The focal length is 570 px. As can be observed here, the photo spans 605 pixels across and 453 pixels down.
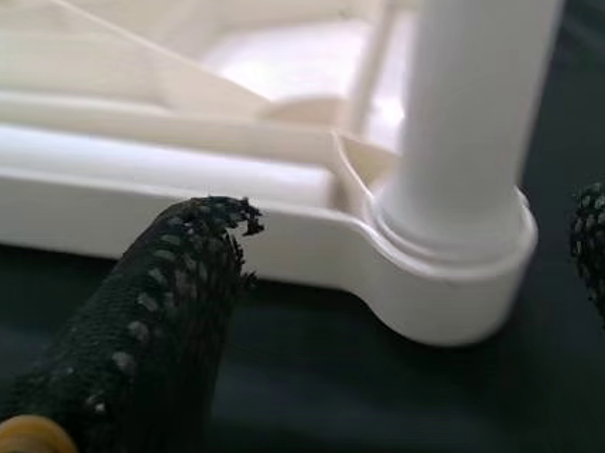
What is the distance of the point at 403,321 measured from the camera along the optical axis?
184 millimetres

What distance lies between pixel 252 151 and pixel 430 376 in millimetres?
108

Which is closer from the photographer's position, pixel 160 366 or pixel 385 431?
pixel 160 366

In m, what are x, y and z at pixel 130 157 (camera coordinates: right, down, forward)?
(-0.066, -0.027, 0.228)

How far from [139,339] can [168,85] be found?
0.25 meters

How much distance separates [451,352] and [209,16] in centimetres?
27.9

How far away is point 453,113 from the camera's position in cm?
14.8

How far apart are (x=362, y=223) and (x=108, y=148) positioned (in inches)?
4.28

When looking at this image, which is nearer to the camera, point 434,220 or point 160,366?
point 160,366

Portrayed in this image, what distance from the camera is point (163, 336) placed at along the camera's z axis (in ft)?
0.23

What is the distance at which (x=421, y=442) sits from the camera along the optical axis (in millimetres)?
169

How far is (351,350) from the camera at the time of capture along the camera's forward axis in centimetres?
19.1

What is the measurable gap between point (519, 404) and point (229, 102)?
183 mm

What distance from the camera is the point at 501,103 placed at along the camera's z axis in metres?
0.14

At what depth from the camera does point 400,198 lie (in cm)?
17.5

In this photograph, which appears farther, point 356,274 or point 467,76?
point 356,274

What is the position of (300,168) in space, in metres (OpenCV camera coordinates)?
(0.000, -0.022, 0.220)

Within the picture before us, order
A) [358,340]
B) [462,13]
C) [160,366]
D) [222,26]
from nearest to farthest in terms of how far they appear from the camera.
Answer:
[160,366], [462,13], [358,340], [222,26]

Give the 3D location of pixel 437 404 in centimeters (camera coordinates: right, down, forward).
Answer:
(4.2, 5.4, 17.6)

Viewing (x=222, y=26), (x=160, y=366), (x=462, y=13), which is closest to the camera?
(x=160, y=366)

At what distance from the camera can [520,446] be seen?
6.51 inches

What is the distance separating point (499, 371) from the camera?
182 mm

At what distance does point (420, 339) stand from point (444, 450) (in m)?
0.03
